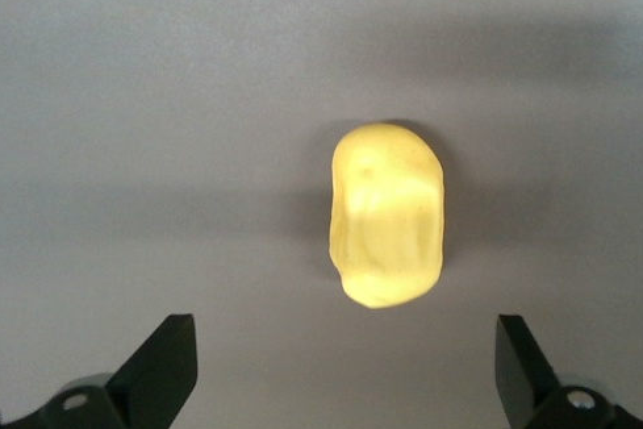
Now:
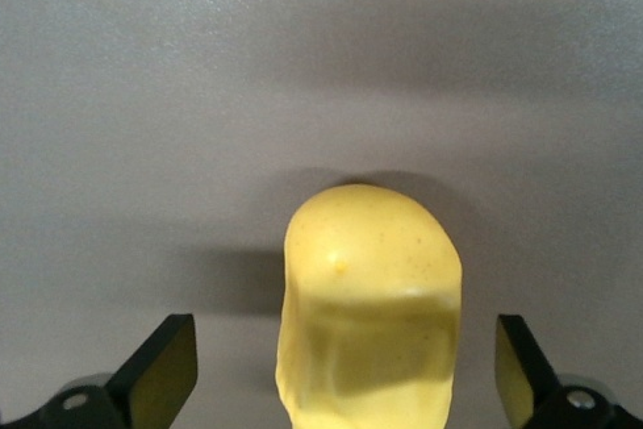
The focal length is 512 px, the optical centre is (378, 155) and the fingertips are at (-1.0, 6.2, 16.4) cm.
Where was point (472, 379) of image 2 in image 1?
[462, 267]
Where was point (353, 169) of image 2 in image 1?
[376, 118]
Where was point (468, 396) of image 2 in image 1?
[460, 280]
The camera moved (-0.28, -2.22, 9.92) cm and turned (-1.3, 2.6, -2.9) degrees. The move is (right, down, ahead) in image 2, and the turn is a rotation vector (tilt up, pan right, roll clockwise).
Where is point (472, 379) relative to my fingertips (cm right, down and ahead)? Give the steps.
Same point in image 1: (462, 267)
Lens distortion: small
With the camera's turn undone = (462, 267) rotated by (1.3, -2.6, 2.9) degrees = (433, 258)
Parallax in y = 258 - 379 = -121 px
Pixels from centre = 258 - 155 = 103 px
Depth = (focal length * move down - pixels from centre * move ahead) / parallax = (512 * (-2.22) - 103 * 9.92) / (-121) = (-1136.64 - 1021.76) / (-121) = -2158.4 / (-121) = 17.8 cm
Right of the camera = (x - centre x) * depth / focal length = (472 - 378) * 17.8 / 512 = 3.3 cm
Down from the camera = (y - centre y) * depth / focal length = (379 - 155) * 17.8 / 512 = 7.8 cm
From the fingertips = (right, down, depth) - fingertips = (3.3, 7.8, 17.8) - (-1.0, 6.2, 16.4) = (4.3, 1.6, 1.4) cm
Would the fingertips close on that exact spot? no
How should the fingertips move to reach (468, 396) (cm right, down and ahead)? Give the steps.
Same point in image 1: (460, 280)
Lens distortion: small
With the camera's turn undone = (460, 280) rotated by (1.3, -2.6, 2.9) degrees = (430, 270)
Parallax in y = 270 - 396 = -126 px
Pixels from centre = 270 - 155 = 115 px
Depth = (focal length * move down - pixels from centre * move ahead) / parallax = (512 * (-2.22) - 115 * 9.92) / (-126) = (-1136.64 - 1140.8) / (-126) = -2277.44 / (-126) = 18.1 cm
Right of the camera = (x - centre x) * depth / focal length = (468 - 378) * 18.1 / 512 = 3.2 cm
Down from the camera = (y - centre y) * depth / focal length = (396 - 155) * 18.1 / 512 = 8.5 cm
From the fingertips = (right, down, depth) - fingertips = (3.2, 8.5, 18.1) - (-1.0, 6.2, 16.4) = (4.2, 2.3, 1.7) cm
Would the fingertips close on that exact spot? no
